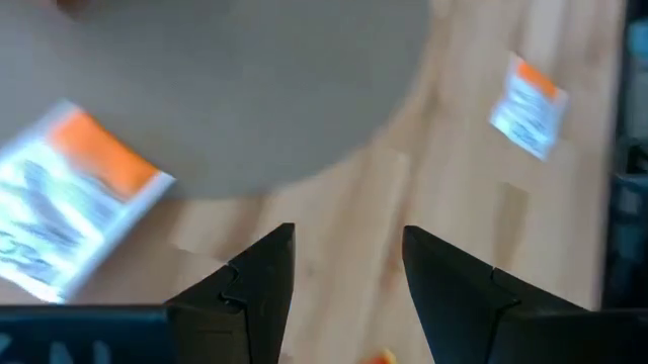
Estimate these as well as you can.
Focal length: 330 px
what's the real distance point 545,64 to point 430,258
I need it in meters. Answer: 0.334
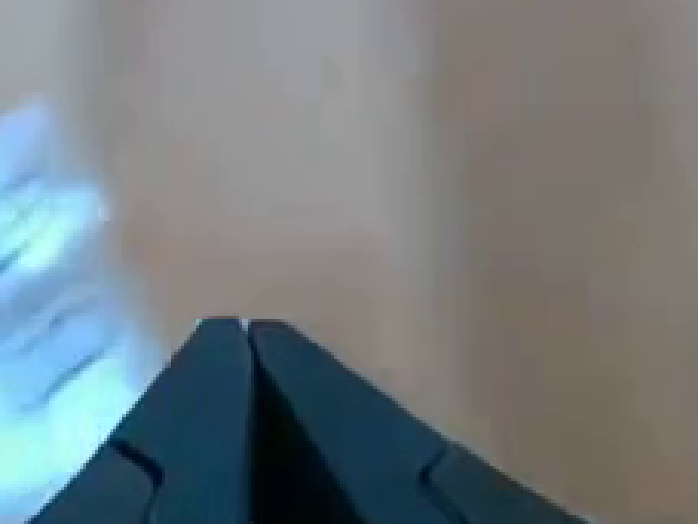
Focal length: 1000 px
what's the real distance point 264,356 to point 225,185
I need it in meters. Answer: 0.061
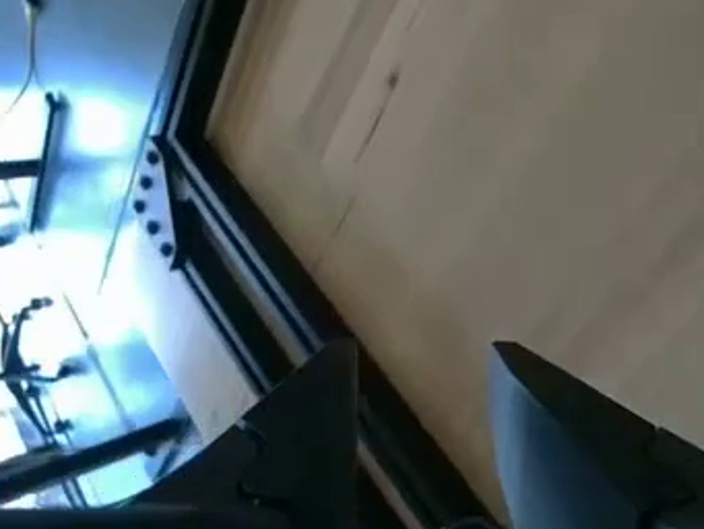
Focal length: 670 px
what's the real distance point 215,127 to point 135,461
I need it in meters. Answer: 2.339
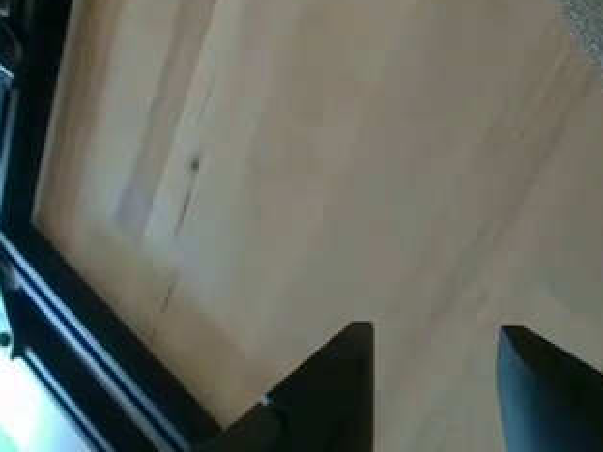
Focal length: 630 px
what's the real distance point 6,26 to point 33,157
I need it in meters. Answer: 0.076
